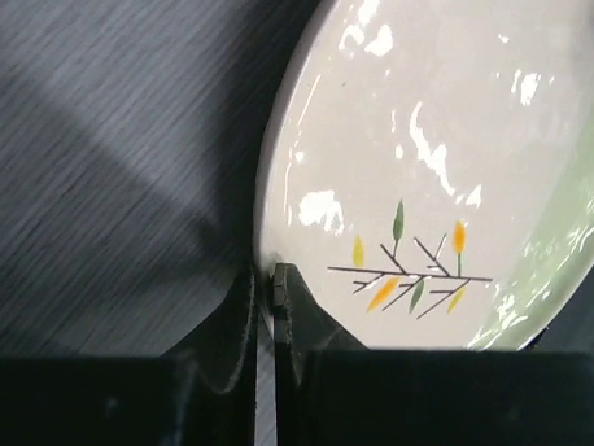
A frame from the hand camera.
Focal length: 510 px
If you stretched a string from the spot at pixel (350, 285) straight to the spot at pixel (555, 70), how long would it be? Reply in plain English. I'd say 4.6 inches.
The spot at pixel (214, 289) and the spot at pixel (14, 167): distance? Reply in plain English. Somewhere around 2.6 inches.
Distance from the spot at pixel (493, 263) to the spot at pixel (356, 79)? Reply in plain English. Approximately 4.4 inches.
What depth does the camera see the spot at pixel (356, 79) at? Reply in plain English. The spot at pixel (356, 79) sits about 5.7 inches away.
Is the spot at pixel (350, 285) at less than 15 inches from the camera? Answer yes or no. yes
